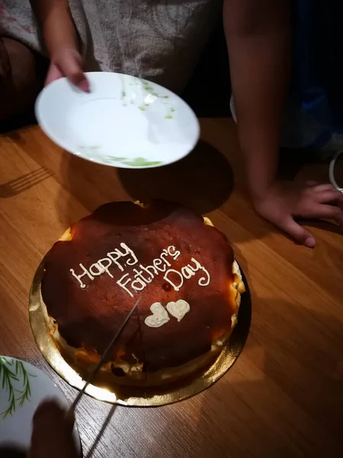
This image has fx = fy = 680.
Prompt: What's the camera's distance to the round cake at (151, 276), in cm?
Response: 70.7 cm

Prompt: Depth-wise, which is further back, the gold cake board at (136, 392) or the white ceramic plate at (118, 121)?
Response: the white ceramic plate

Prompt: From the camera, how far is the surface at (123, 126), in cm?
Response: 77.7 cm

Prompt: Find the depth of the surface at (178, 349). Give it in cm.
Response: 65.5 cm

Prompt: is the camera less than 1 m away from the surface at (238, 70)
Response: yes

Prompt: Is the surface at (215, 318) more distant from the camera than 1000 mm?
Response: no

